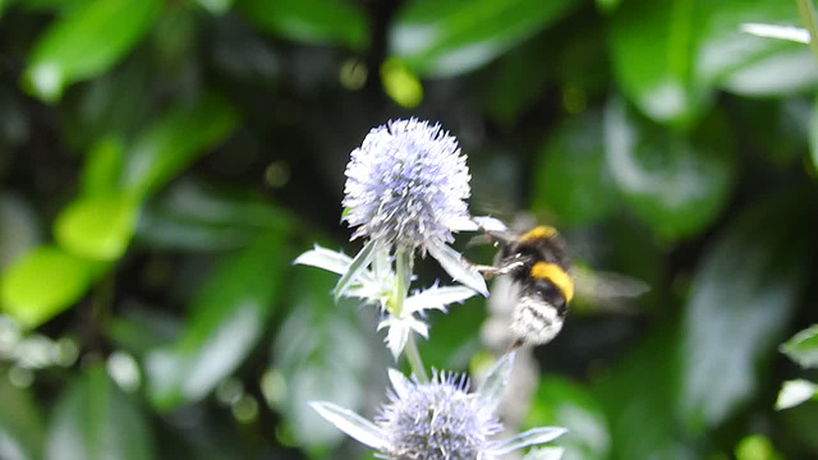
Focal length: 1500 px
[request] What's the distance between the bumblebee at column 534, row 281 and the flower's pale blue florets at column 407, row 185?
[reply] 4.8 cm
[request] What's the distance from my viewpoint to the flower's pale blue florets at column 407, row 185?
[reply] 22.6 cm
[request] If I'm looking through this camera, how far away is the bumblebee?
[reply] 26.5 cm
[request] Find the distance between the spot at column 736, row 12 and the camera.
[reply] 38.9 cm
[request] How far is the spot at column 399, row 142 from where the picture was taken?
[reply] 22.6 cm
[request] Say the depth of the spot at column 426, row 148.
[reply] 22.7 cm
